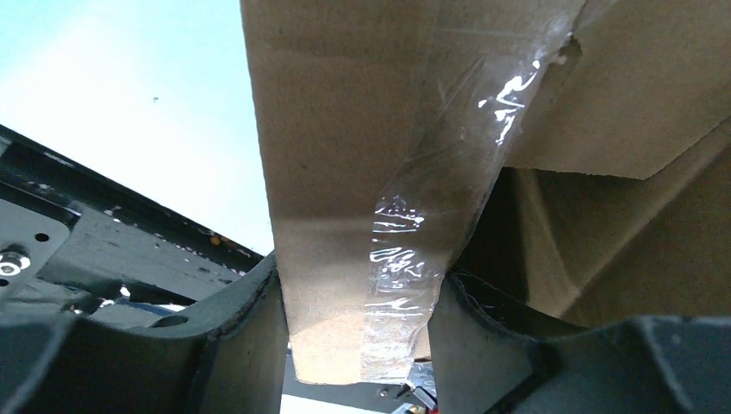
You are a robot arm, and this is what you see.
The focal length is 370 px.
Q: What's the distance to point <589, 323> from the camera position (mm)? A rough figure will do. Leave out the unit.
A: 121
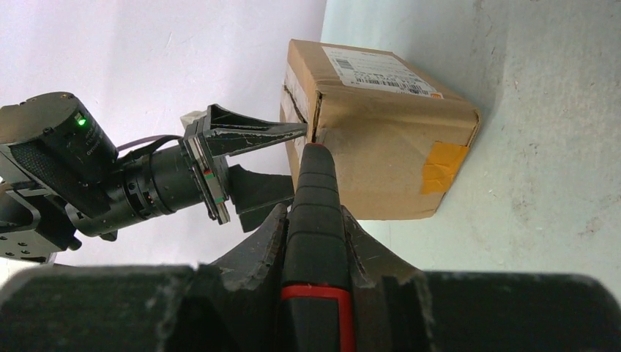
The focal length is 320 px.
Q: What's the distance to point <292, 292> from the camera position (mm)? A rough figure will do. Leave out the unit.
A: 79
